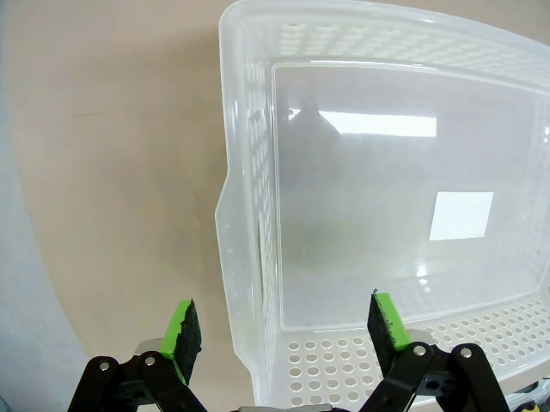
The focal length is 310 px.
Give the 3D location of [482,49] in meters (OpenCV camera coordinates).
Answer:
(0.091, -0.071, 0.101)

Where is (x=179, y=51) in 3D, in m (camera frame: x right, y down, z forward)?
(-0.053, -0.088, 0.152)

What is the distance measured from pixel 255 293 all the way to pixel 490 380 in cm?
9.5

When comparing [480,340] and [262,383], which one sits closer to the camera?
[262,383]

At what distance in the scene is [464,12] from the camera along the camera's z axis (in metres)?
0.138

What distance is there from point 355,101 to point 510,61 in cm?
9.0

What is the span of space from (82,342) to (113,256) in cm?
12.1

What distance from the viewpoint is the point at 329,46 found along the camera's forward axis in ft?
0.434

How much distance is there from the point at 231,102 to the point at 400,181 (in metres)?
0.126

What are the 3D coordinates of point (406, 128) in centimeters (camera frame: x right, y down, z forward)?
(7.8, -4.9, 16.8)

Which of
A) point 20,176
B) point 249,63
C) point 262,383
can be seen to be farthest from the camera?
point 20,176

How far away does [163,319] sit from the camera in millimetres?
222

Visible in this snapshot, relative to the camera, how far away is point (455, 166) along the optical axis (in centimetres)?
17.6

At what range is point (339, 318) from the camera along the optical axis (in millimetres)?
220

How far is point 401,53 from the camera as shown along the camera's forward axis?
14.1 centimetres

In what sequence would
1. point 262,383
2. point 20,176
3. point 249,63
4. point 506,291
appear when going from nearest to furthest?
point 249,63
point 262,383
point 20,176
point 506,291

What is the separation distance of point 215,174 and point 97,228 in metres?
0.096

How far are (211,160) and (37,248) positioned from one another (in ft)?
0.558

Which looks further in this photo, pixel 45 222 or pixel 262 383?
pixel 45 222

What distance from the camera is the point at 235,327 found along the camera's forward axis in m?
0.129

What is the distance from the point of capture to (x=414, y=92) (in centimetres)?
16.0

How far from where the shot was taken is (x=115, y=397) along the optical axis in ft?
0.264

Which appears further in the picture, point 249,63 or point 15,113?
point 15,113
